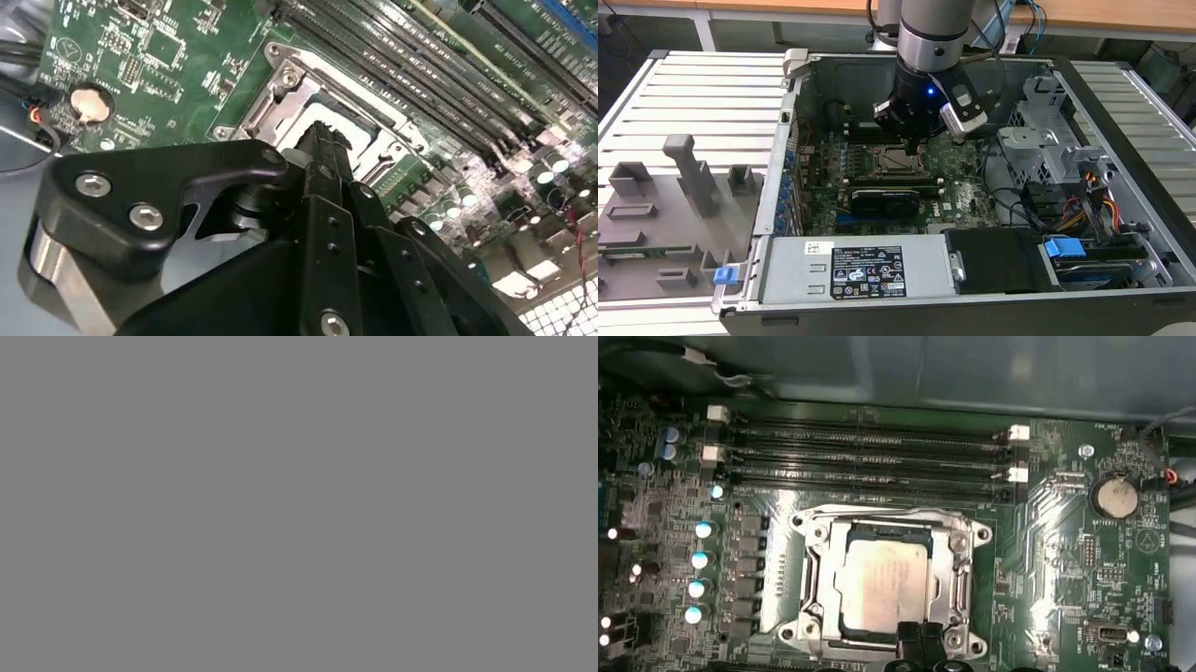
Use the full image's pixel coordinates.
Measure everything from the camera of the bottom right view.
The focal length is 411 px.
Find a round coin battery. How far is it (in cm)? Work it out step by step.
Position in the image: (1113, 498)
Opposite edges: (1092, 498), (1138, 498)
Span in pixels = 1138 − 1092 = 46 px
Actual span ≈ 2.3 cm
Depth = focal length × actual span ÷ span in pixels = 411 × 2.3 ÷ 46 = 20.6 cm
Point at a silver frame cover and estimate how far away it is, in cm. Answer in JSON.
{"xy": [964, 541], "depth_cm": 20.1}
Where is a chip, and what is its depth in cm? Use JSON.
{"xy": [882, 588], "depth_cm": 19.7}
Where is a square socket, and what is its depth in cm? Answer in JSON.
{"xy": [806, 588], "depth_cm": 20.0}
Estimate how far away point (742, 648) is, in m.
0.20
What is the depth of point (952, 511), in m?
0.20
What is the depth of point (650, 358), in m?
0.17
